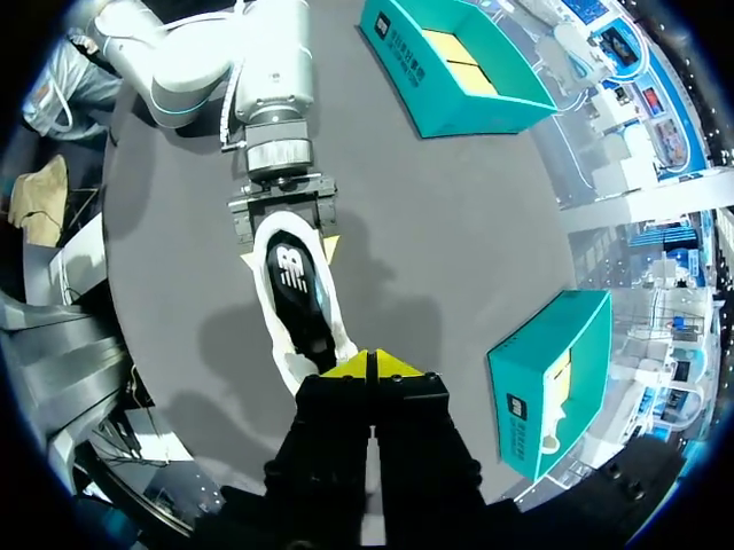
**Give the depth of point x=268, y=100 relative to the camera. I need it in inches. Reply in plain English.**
7.8 inches.

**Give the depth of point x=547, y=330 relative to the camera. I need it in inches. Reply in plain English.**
14.1 inches.

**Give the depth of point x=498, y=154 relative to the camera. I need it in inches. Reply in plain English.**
16.9 inches.

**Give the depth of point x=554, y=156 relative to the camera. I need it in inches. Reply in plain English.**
19.3 inches.

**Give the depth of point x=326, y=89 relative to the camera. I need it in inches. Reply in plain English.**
13.6 inches.

